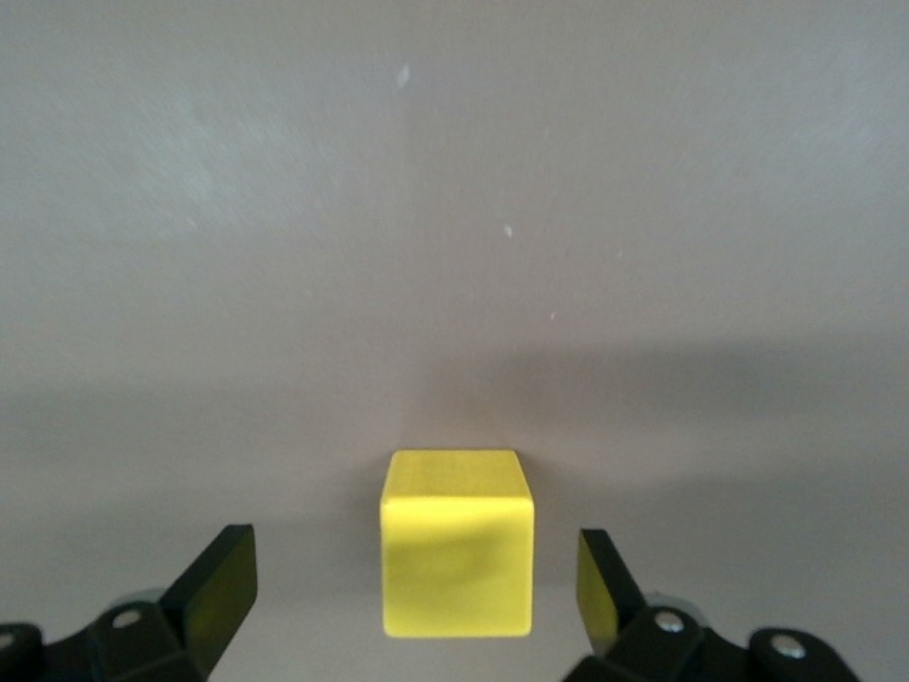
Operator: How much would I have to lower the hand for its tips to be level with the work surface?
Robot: ~2.4 inches
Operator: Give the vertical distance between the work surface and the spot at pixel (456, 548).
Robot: ~1.9 inches
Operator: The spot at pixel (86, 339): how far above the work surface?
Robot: ~0.0 inches
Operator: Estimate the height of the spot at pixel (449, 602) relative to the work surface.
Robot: ~1.9 inches
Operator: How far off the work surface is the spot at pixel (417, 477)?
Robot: ~1.0 inches
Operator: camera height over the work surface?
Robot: ~8.3 inches
